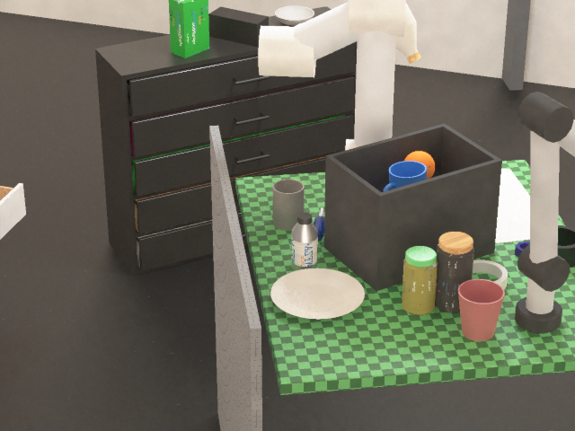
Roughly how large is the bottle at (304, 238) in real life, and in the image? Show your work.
Physical size ≈ 12.0 cm
Edges: (304, 212), (304, 268)
Size in the image = 268 − 212 = 56 px
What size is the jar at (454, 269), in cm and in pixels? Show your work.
Physical size ≈ 16.1 cm
Edges: (453, 313), (456, 232)
Size in the image = √((456 − 453)² + (313 − 232)²) = 81 px
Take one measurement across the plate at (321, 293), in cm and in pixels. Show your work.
Physical size ≈ 18.7 cm
Edges: (270, 293), (364, 293)
Size in the image = 364 − 270 = 94 px
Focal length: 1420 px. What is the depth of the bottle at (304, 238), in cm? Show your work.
Distance from the camera = focal length × physical size ÷ size in the image = 1420 × 12.0 ÷ 56 = 304.3 cm
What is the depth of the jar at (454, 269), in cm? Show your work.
Distance from the camera = focal length × physical size ÷ size in the image = 1420 × 16.1 ÷ 81 = 282.2 cm
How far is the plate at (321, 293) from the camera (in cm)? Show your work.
Distance from the camera = focal length × physical size ÷ size in the image = 1420 × 18.7 ÷ 94 = 282.5 cm
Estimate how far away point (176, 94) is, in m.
4.01
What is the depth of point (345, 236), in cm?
293.8
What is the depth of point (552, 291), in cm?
271.4
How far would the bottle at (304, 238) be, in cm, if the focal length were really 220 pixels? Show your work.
Distance from the camera = focal length × physical size ÷ size in the image = 220 × 12.0 ÷ 56 = 47.1 cm
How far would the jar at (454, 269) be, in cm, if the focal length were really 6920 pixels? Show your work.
Distance from the camera = focal length × physical size ÷ size in the image = 6920 × 16.1 ÷ 81 = 1375.5 cm
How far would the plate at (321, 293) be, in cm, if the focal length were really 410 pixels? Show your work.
Distance from the camera = focal length × physical size ÷ size in the image = 410 × 18.7 ÷ 94 = 81.6 cm
